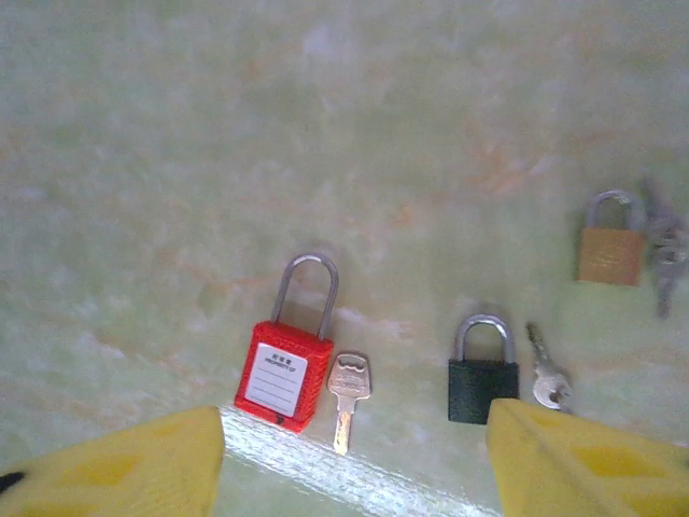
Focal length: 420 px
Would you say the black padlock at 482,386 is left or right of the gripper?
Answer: right
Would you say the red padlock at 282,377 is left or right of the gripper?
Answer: left
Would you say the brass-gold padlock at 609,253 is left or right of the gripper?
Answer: right
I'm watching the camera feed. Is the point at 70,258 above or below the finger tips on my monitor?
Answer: above
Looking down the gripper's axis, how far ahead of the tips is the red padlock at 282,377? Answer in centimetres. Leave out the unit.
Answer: 9.5
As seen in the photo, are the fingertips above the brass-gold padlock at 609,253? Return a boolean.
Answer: false
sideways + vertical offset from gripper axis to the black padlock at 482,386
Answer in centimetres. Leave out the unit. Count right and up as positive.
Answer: (6.0, -6.1)
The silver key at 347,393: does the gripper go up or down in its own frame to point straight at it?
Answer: down
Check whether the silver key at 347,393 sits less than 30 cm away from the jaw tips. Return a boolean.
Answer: true
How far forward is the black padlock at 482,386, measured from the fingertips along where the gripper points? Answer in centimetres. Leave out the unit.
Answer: 8.1
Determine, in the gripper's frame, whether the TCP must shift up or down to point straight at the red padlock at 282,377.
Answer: down
